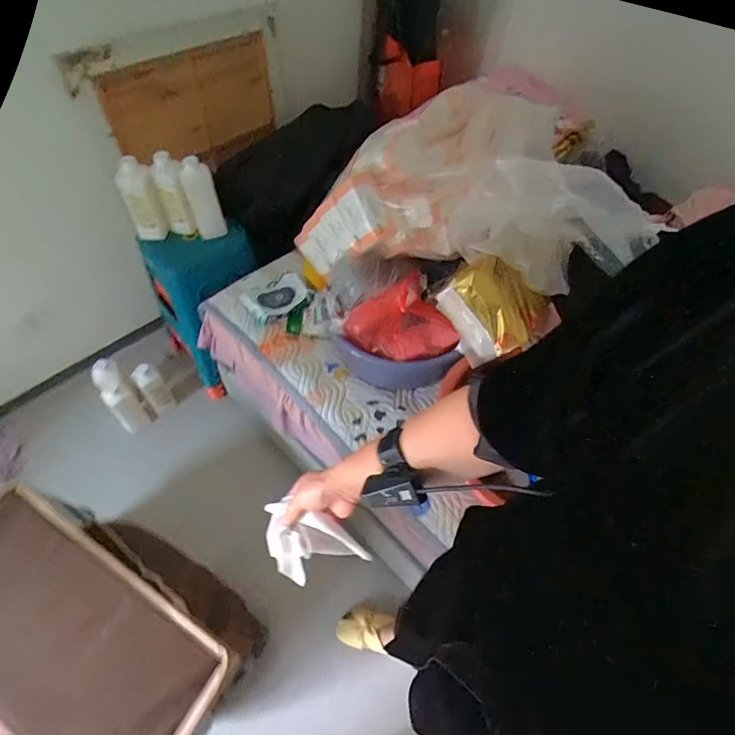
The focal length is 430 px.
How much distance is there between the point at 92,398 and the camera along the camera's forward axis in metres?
1.674

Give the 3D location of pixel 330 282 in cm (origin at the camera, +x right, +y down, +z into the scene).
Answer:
(-9.3, -21.3, 108.2)

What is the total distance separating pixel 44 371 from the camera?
1.763 m

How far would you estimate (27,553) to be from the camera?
2.181ft

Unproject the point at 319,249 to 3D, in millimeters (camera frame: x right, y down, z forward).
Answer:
(-133, -324, 1190)

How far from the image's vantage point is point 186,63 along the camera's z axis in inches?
53.62

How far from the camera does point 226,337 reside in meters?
1.286

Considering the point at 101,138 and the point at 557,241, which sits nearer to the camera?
the point at 557,241

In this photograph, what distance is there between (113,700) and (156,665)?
0.062 meters

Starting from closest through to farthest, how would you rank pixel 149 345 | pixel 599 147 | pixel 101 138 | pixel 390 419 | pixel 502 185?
pixel 502 185 → pixel 390 419 → pixel 599 147 → pixel 101 138 → pixel 149 345

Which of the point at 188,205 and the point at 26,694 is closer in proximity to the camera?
the point at 26,694

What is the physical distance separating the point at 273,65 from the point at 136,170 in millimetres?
751

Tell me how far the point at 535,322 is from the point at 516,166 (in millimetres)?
336

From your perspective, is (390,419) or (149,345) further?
(149,345)

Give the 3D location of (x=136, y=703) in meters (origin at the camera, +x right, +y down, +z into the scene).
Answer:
(-0.330, 0.479, 0.618)

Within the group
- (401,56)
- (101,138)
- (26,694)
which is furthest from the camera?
(401,56)

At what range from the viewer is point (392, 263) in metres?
1.112

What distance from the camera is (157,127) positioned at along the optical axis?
64.03 inches

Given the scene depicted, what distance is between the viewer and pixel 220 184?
1.257 meters

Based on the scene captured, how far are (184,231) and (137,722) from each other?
118.9 cm

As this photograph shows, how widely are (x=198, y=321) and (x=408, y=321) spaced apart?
0.800m

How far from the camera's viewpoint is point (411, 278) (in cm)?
114.9

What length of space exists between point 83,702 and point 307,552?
1.290 feet
